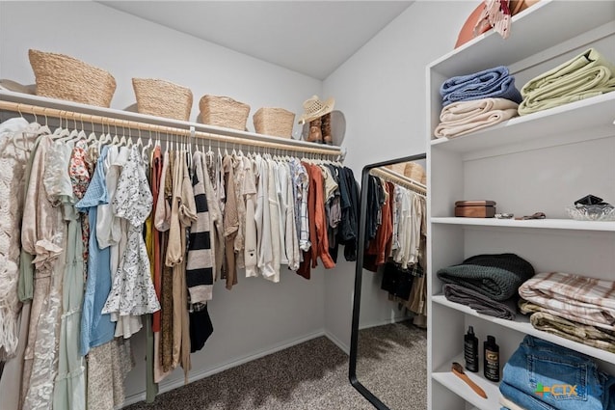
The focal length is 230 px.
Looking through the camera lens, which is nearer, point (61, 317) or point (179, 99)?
point (61, 317)

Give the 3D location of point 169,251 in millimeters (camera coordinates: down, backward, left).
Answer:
(246, -1198, 736)

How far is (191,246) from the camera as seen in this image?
50.4 inches

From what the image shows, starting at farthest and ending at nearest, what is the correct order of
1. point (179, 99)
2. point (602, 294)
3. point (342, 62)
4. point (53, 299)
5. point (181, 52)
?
point (342, 62)
point (181, 52)
point (179, 99)
point (53, 299)
point (602, 294)

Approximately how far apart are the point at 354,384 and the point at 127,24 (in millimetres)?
3011

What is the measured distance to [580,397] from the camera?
68cm

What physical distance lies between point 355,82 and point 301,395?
2496 mm

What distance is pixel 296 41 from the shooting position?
1.86 meters

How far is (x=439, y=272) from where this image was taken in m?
1.06

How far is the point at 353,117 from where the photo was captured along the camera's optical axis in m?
2.04

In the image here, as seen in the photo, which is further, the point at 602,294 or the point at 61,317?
the point at 61,317

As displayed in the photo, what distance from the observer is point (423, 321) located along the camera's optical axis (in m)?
1.26

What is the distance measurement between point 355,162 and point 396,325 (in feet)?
4.25

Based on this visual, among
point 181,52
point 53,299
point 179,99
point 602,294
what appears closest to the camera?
point 602,294

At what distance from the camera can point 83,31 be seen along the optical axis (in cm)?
146

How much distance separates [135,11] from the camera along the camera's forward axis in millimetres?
1582

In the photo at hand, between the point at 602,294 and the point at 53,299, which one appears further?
the point at 53,299

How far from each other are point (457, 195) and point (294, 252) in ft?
3.24

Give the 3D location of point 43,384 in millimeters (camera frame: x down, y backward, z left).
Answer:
(771, -967, 1134)

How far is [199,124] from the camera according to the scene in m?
1.48

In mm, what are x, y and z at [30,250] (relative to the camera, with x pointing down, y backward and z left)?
(194, -963, 1186)

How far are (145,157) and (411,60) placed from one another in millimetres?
1794

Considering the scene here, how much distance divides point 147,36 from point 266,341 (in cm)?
264
